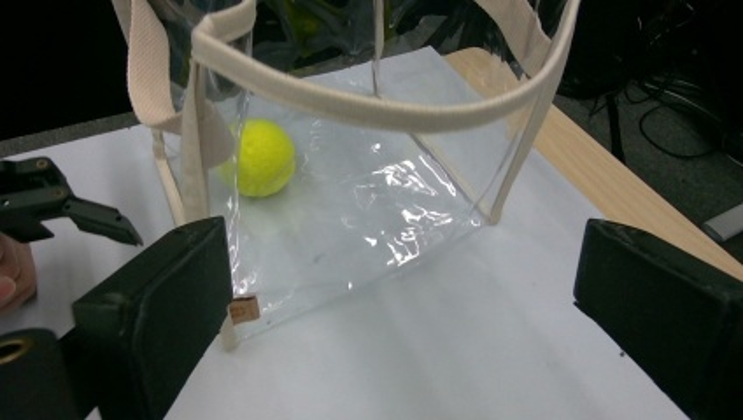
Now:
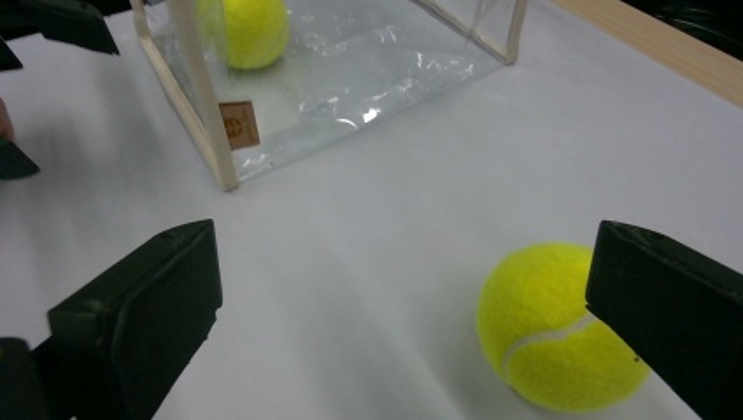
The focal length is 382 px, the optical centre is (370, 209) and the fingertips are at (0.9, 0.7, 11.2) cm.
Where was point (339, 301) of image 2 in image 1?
out of view
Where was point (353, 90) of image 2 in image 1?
[349, 240]
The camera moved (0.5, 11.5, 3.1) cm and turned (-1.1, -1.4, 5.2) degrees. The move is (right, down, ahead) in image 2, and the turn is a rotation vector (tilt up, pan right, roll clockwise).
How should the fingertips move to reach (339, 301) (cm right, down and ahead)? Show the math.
In image 1: out of view, so can't triangulate
Depth by eye ≈ 20.1 cm
Right of the camera = (x - centre x) · depth / focal length = (339 - 370) · 20.1 / 382 = -1.6 cm
Down from the camera = (y - centre y) · depth / focal length = (301 - 209) · 20.1 / 382 = 4.8 cm
From the fingertips = (right, down, depth) - fingertips = (-1.6, 4.8, 20.1) - (0.9, 0.7, 11.2) = (-2.5, 4.1, 8.9) cm
Would the fingertips close on that exact spot? no
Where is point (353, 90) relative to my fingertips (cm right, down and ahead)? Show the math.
In image 1: (349, 240)
Lens distortion: small
Without the rotation = (349, 240) rotated by (1.1, 1.4, -5.2) degrees = (361, 234)
Disparity in y = 234 - 90 = 144 px
Pixels from centre = 234 - 209 = 25 px
Depth = (focal length · move down - pixels from centre · move ahead) / disparity = (382 · 11.5 - 25 · 3.1) / 144 = (4393 - 77.5) / 144 = 4315.5 / 144 = 30.0 cm
Right of the camera = (x - centre x) · depth / focal length = (353 - 370) · 30.0 / 382 = -1.3 cm
Down from the camera = (y - centre y) · depth / focal length = (90 - 209) · 30.0 / 382 = -9.3 cm
From the fingertips = (right, down, depth) - fingertips = (-1.3, -9.3, 30.0) - (0.9, 0.7, 11.2) = (-2.2, -10.0, 18.8) cm
Would the fingertips close on that exact spot? no
